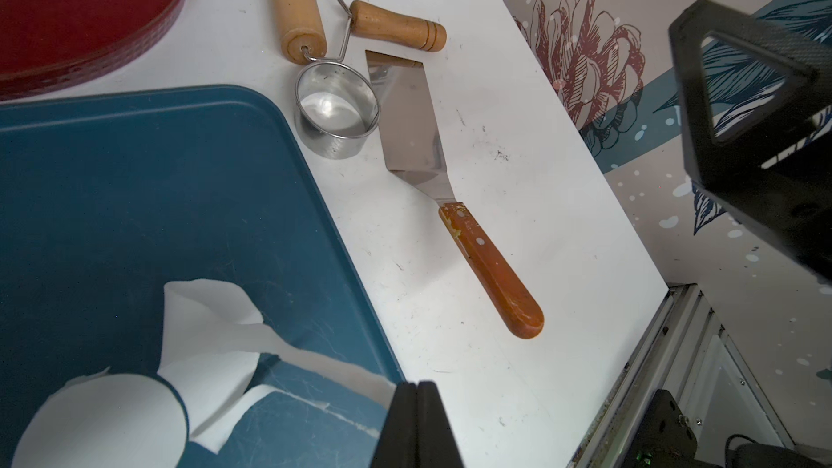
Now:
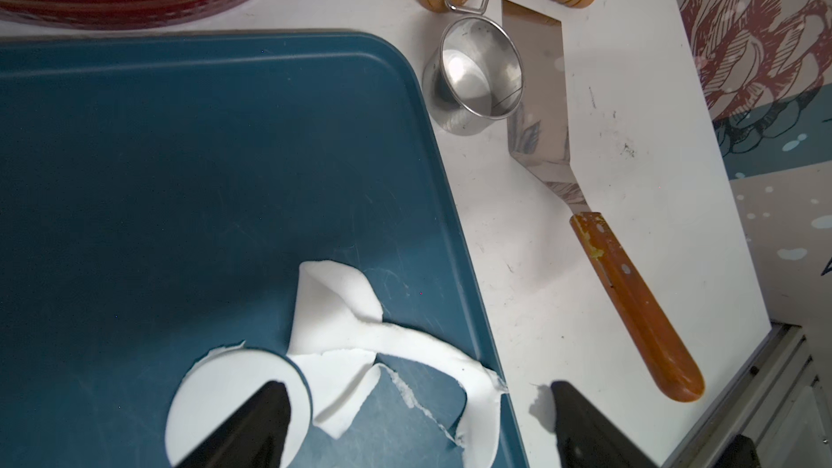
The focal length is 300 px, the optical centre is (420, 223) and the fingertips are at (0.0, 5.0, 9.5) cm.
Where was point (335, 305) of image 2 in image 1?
[207, 317]
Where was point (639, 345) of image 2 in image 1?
[492, 299]
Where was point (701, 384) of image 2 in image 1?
[540, 319]
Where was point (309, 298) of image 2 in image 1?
[176, 313]
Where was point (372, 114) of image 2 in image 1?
[244, 150]
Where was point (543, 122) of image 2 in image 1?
[416, 140]
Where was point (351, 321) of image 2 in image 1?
[224, 329]
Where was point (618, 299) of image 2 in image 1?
[475, 266]
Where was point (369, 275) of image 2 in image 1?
[247, 288]
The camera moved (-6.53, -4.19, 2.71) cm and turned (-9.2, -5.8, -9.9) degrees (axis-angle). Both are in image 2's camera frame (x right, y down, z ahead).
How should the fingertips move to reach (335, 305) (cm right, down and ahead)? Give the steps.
Same point in image 1: (207, 317)
Lens distortion: small
With the camera's turn undone = (207, 317) rotated by (9.2, 5.8, 9.9) degrees = (247, 231)
Shift in x = 247 - 335 = -88 px
Pixels from centre = 247 - 420 = -173 px
Depth = (focal length * move right - pixels from centre * move ahead) / shift = (300 * (-6.53) - (-173) * 2.71) / (-88) = (-1959 - (-468.83)) / (-88) = -1490.17 / (-88) = 16.9 cm
Right of the camera ≈ -4.8 cm
Down from the camera ≈ 4.4 cm
From the fingertips = (right, down, depth) - fingertips = (-4.8, 4.4, 16.9) - (0.0, 5.0, 9.5) = (-4.8, -0.6, 7.4) cm
Between the fingers? no
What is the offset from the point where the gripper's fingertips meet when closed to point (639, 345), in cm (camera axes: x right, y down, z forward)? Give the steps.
Same point in image 1: (492, 299)
Lens distortion: small
With the camera's turn undone = (492, 299) rotated by (9.2, 5.8, 9.9) degrees = (512, 265)
Shift in x = 512 - 639 = -127 px
Pixels from centre = 512 - 420 = 92 px
Depth = (focal length * move right - pixels from centre * move ahead) / shift = (300 * (-6.53) - 92 * 2.71) / (-127) = (-1959 - 249.32) / (-127) = -2208.32 / (-127) = 17.4 cm
Right of the camera ≈ 12.7 cm
Down from the camera ≈ 6.7 cm
From the fingertips = (right, down, depth) - fingertips = (12.7, 6.7, 17.4) - (0.0, 5.0, 9.5) = (12.7, 1.7, 7.9) cm
Between the fingers? no
